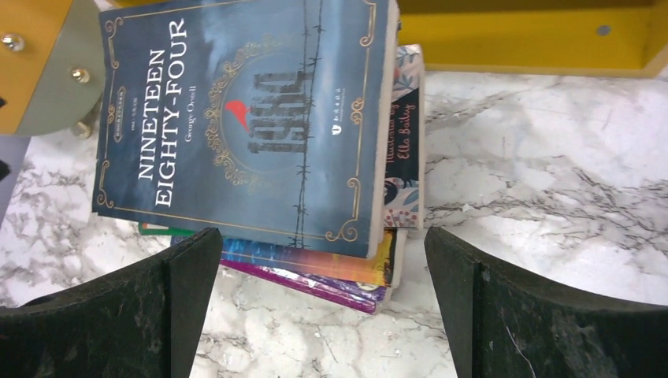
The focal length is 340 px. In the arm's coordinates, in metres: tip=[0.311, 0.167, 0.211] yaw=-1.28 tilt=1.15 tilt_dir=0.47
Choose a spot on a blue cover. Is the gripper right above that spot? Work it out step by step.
Blue cover: at (244, 79)
Going straight down, the gripper lands at: (341, 238)
Gap right in the image ≈ -0.054 m
Gap up in the image ≈ 0.093 m
Image right, in the arm's axes = (cos(yaw), sin(yaw)) = (cos(-1.28), sin(-1.28)) = (0.287, -0.958)
Image up, in the arm's axes = (-sin(yaw), cos(yaw)) = (0.958, 0.287)
Move = gap right × image right + gap up × image up = -0.054 × (0.287, -0.958) + 0.093 × (0.958, 0.287) = (0.074, 0.078) m
New position = tip + move = (0.311, 0.167) + (0.074, 0.078) = (0.385, 0.245) m
Distance to move = √(0.074² + 0.078²) = 0.108 m
Lined up (within 0.02 m)? 0.108 ≥ 0.02, so no
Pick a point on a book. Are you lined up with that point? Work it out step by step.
Book: at (406, 153)
Going straight down, the gripper lands at: (341, 238)
Gap right in the image ≈ 0.027 m
Gap up in the image ≈ 0.059 m
Image right, in the arm's axes = (cos(yaw), sin(yaw)) = (cos(-1.28), sin(-1.28)) = (0.287, -0.958)
Image up, in the arm's axes = (-sin(yaw), cos(yaw)) = (0.958, 0.287)
Move = gap right × image right + gap up × image up = 0.027 × (0.287, -0.958) + 0.059 × (0.958, 0.287) = (0.064, -0.009) m
New position = tip + move = (0.311, 0.167) + (0.064, -0.009) = (0.375, 0.158) m
Distance to move = √(0.064² + (-0.009)²) = 0.065 m
Lined up (within 0.02 m)? 0.065 ≥ 0.02, so no
